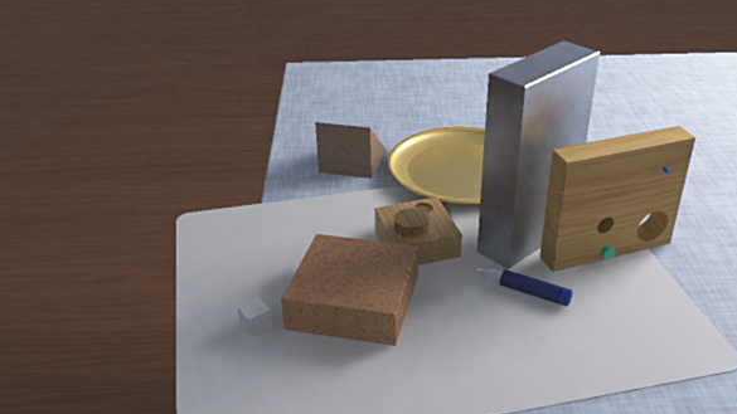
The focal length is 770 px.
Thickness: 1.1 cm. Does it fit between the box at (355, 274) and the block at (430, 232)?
no

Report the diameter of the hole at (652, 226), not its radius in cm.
3.6 cm

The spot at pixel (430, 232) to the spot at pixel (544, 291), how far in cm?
12.9 cm

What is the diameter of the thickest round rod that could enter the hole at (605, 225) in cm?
1.8 cm

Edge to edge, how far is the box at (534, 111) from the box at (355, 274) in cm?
7.2 cm

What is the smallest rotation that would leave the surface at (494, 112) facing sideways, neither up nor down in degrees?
0°

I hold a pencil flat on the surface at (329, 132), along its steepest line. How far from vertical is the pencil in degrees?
0°

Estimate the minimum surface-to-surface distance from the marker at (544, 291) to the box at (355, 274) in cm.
5.6 cm

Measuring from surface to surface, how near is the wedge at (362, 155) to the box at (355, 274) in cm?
17.4 cm

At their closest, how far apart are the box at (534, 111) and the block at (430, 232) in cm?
1.8 cm

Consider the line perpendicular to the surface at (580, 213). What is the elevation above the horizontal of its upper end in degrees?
0°

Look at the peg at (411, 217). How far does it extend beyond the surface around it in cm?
1.2 cm

